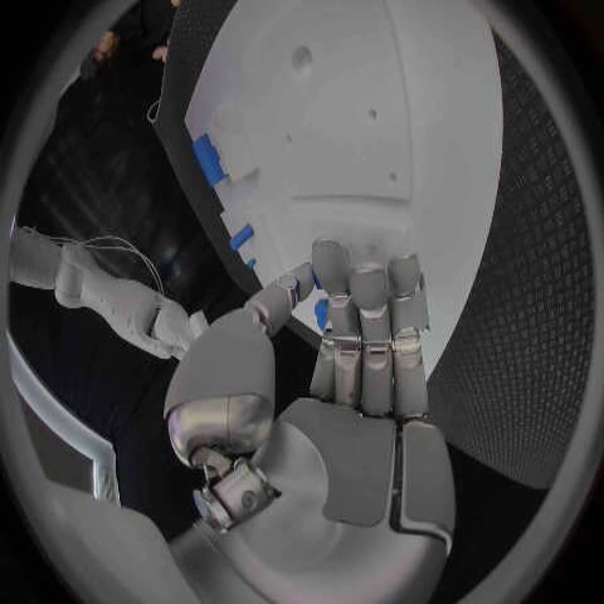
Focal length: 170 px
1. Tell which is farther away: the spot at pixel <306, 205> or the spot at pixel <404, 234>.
the spot at pixel <306, 205>
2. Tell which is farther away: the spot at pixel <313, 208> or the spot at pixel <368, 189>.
the spot at pixel <313, 208>
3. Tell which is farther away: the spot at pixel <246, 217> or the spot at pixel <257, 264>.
the spot at pixel <257, 264>
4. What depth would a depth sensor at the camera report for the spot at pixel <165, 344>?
around 27.9cm
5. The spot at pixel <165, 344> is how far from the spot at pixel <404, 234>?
around 41.2cm
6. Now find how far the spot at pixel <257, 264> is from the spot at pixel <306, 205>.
around 18.3cm
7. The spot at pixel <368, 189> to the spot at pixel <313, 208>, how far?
around 6.3cm
